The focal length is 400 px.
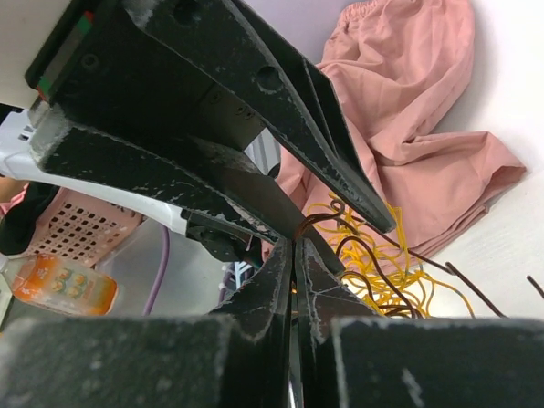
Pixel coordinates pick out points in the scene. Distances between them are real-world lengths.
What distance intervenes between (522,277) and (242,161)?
0.861ft

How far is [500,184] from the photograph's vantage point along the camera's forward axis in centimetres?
35.0

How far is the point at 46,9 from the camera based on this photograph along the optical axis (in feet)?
0.361

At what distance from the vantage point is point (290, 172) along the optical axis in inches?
19.13

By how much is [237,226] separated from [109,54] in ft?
0.246

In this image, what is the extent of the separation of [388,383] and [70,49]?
0.122m

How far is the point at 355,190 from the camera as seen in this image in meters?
0.148

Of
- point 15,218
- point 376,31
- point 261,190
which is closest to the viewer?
point 261,190

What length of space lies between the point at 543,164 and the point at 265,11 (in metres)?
0.452

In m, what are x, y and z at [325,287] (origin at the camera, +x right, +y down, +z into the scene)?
(0.013, 0.020, 0.094)

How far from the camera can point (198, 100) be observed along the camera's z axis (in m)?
0.151

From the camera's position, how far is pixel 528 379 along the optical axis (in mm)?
30

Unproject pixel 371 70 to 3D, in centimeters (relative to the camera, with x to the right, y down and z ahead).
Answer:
(12.4, -16.6, 48.1)

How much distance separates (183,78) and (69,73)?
36mm

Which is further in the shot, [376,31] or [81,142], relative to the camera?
[376,31]

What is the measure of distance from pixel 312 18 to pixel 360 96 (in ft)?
0.682

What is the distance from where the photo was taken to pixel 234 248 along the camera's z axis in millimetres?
421

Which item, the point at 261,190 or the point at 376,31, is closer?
the point at 261,190

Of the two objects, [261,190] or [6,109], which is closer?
[261,190]

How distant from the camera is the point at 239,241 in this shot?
0.421 meters

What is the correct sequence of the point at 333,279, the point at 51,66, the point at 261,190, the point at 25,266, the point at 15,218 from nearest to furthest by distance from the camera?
the point at 333,279
the point at 51,66
the point at 261,190
the point at 25,266
the point at 15,218

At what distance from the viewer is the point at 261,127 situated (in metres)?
0.189

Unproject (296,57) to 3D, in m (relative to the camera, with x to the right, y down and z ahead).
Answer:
(0.010, -0.059, 0.158)
